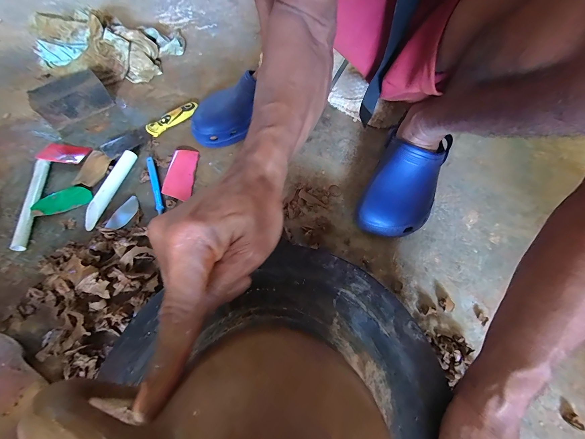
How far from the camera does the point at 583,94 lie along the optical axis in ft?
0.482

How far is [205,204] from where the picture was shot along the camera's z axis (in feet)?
0.541

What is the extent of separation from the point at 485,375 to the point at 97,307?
0.450 metres

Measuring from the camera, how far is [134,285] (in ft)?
1.141

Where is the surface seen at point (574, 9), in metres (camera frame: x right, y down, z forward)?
(0.150, -0.111, 0.134)

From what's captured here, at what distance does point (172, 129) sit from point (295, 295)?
41.2 centimetres

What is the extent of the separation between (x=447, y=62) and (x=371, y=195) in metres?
0.183

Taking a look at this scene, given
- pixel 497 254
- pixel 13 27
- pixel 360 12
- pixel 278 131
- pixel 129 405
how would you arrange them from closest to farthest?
pixel 129 405 → pixel 278 131 → pixel 360 12 → pixel 497 254 → pixel 13 27

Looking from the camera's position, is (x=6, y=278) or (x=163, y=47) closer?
(x=6, y=278)

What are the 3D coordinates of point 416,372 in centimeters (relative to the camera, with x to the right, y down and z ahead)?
(12.5, 15.4, 25.5)

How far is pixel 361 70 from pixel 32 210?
551 millimetres

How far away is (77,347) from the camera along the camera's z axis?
30.8 cm

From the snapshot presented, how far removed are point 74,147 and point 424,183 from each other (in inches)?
24.31

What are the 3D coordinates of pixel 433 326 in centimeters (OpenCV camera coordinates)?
(20.0, 15.1, 35.8)

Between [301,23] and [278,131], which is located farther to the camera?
[301,23]

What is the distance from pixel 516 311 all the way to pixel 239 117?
1.519 ft

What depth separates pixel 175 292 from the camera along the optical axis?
141 millimetres

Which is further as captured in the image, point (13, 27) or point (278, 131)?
point (13, 27)

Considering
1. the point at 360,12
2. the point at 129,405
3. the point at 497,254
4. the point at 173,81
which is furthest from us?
the point at 173,81

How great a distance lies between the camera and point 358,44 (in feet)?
1.184

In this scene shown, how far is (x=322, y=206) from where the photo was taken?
1.429ft

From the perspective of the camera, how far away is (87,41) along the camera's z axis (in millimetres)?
510

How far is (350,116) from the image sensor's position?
529 millimetres
